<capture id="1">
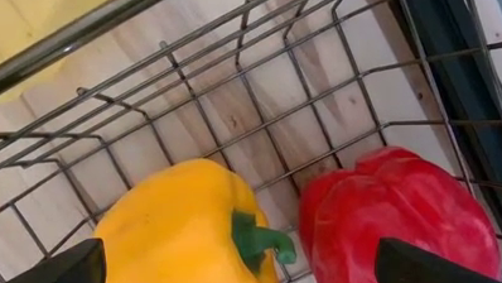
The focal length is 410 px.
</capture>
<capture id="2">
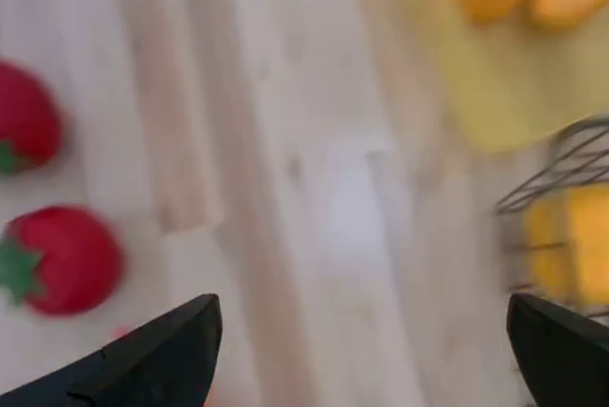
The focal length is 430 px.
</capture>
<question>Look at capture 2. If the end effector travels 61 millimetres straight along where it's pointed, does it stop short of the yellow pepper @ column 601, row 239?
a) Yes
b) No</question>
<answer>a</answer>
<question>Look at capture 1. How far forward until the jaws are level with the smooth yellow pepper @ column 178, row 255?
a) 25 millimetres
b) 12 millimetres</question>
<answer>a</answer>
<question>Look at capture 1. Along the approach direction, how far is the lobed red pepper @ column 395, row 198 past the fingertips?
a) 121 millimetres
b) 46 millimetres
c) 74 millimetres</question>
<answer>b</answer>
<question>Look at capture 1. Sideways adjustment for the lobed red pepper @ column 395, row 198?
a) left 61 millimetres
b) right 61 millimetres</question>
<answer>b</answer>
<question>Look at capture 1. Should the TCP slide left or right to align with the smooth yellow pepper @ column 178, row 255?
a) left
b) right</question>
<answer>a</answer>
